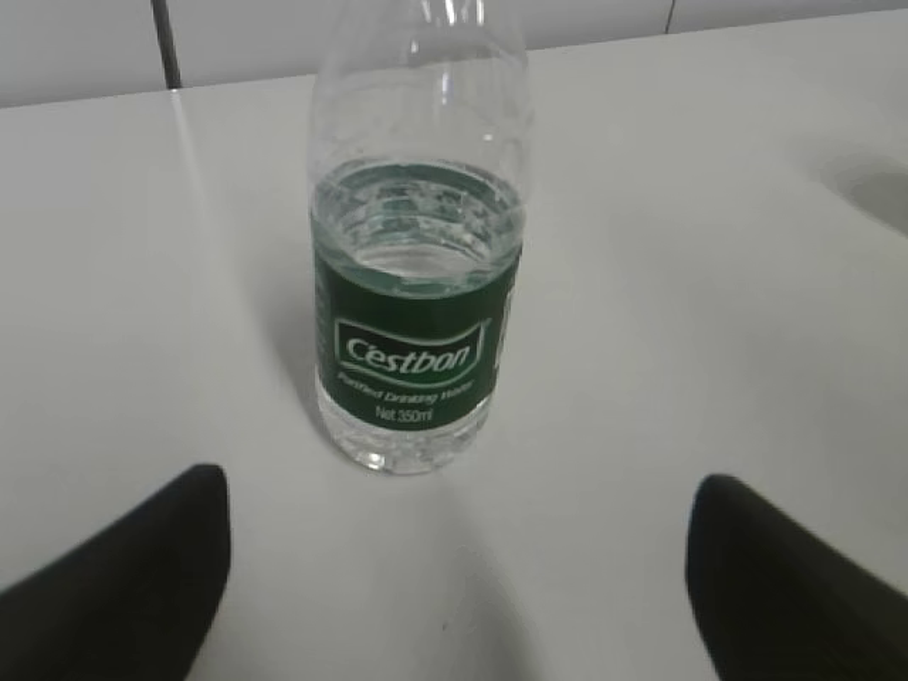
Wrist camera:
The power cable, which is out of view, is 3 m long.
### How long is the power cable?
3 m

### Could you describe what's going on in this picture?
A clear plastic bottle, partly filled with water, stands on a pale, smooth surface. Two dark, blurry gripper fingers reach in from the lower corners, and part of a blurred object shows at the right edge.

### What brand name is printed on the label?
C'estbon

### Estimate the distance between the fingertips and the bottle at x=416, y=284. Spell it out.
Seven centimetres.

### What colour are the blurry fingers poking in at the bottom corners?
They are black.

